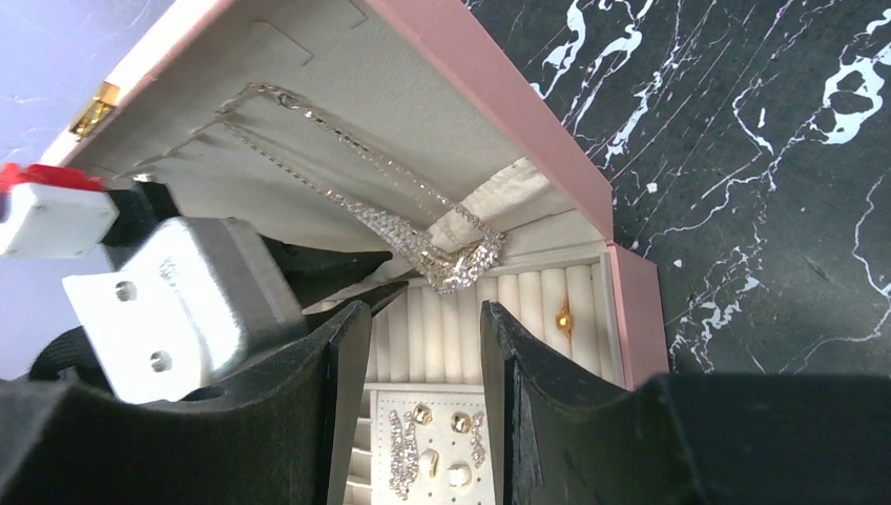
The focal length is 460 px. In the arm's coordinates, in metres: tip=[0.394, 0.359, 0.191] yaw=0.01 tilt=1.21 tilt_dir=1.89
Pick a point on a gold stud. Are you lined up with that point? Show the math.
Gold stud: at (459, 418)
Spot straight below the gripper: (557, 327)
Gap right in the image ≈ -0.059 m
Gap up in the image ≈ -0.046 m
Image right, in the arm's axes = (cos(yaw), sin(yaw)) = (cos(0.01), sin(0.01)) = (1.000, 0.010)
Image up, in the arm's axes = (-sin(yaw), cos(yaw)) = (-0.010, 1.000)
Move = gap right × image right + gap up × image up = -0.059 × (1.000, 0.010) + (-0.046) × (-0.010, 1.000) = (-0.059, -0.047) m
Goal = tip + move = (0.394, 0.359) + (-0.059, -0.047) = (0.335, 0.312) m
Length of the move = √((-0.059)² + (-0.047)²) = 0.075 m
Lined up (within 0.02 m)? 0.075 ≥ 0.02, so no
